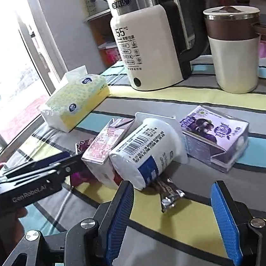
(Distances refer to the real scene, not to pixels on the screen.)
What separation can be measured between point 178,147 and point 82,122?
23.7cm

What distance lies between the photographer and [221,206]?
91 millimetres

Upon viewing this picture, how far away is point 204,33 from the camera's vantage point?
0.908 ft

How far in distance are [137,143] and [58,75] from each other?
136.3 cm

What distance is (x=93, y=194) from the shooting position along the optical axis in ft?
0.774

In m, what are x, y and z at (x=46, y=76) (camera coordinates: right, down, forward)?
(-0.644, -0.402, 1.289)

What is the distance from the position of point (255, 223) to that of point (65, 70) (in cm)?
145.4

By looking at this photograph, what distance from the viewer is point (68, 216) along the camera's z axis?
0.727ft

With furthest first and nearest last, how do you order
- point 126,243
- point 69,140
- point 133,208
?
point 69,140 → point 133,208 → point 126,243

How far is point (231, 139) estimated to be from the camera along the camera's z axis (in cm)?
17.3

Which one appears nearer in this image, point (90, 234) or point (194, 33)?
point (90, 234)

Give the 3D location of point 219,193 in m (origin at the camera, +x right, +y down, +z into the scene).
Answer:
(0.048, 0.034, 0.099)

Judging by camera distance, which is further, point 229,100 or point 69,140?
point 69,140

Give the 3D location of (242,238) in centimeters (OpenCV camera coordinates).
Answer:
(4.4, 4.5, 6.4)

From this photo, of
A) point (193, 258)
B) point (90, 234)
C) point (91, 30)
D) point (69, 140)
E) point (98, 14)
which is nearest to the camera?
point (90, 234)

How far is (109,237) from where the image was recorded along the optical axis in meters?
0.076

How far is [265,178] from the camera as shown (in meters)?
0.161

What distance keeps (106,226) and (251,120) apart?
23.2 cm

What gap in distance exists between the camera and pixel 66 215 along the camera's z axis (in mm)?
224

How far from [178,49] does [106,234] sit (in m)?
0.343

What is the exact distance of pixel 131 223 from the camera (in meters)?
0.186

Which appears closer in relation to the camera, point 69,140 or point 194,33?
point 194,33

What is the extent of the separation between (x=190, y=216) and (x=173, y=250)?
0.038 metres
